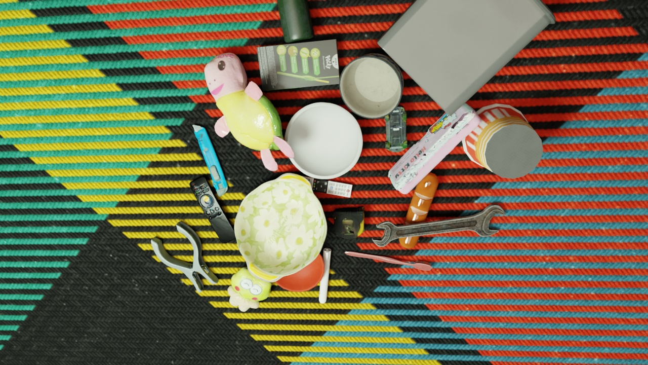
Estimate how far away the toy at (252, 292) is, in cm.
103.0
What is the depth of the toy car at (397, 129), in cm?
88.6
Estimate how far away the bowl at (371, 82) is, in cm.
84.3
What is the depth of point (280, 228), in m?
0.910
